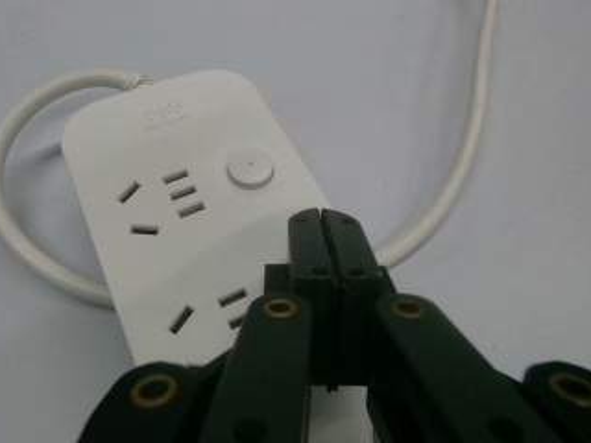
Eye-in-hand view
Distance from camera to pixel (x=87, y=237): does it exceed 10 in?
(a) No
(b) Yes
Answer:
a
Distance from camera to pixel (x=403, y=126): does it exceed 5.2 in?
(a) Yes
(b) No
Answer:
a
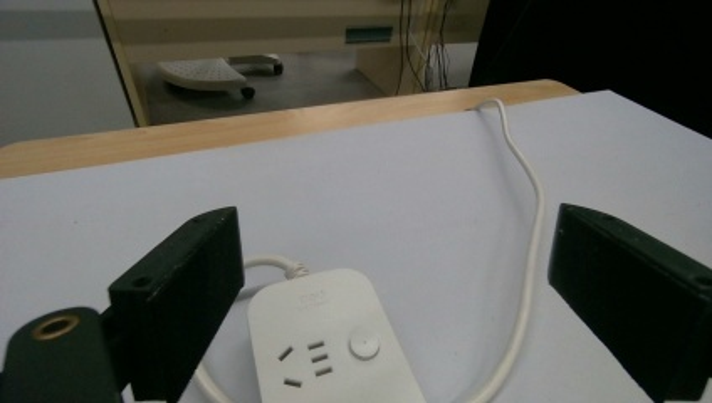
Distance from camera to pixel (x=363, y=204): does it exceed 7.9 in?
(a) No
(b) Yes
Answer:
b
Distance from camera to pixel (x=56, y=141): does it exceed 6 in?
(a) No
(b) Yes
Answer:
b
